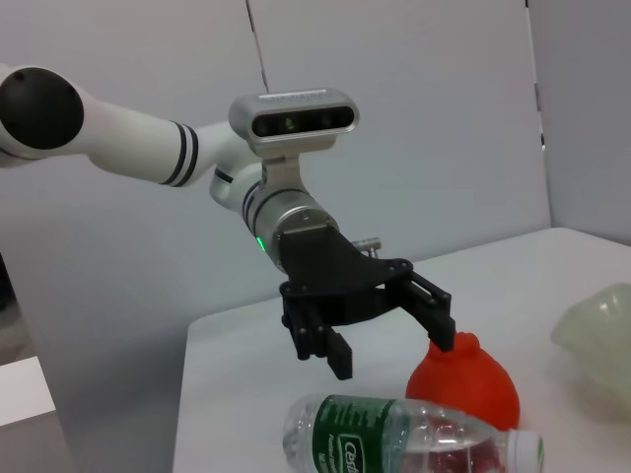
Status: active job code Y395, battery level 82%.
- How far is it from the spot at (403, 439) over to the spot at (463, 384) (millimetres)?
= 73
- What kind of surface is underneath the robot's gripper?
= It is a smooth white tabletop.
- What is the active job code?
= Y395
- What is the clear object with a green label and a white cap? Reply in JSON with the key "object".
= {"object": "plastic bottle"}
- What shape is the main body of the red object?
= Its main body is rounded, like a ball.
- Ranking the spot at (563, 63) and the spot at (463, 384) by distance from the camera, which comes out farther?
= spot at (563, 63)
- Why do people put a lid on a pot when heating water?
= A lid keeps the heat in so that the water boils sooner.
